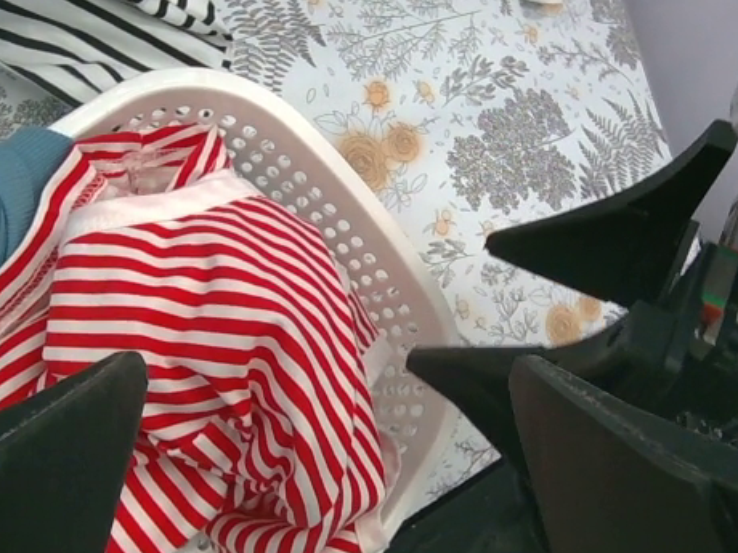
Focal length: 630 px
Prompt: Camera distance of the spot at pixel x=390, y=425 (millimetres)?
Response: I'd estimate 357 mm.

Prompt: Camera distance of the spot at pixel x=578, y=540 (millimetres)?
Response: I'd estimate 111 mm.

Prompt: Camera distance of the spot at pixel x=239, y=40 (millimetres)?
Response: I'd estimate 402 mm.

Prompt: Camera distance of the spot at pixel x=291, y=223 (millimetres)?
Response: I'd estimate 256 mm.

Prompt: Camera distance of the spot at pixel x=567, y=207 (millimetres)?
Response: I'd estimate 549 mm.

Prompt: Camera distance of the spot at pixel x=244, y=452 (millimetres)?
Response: I'd estimate 222 mm.

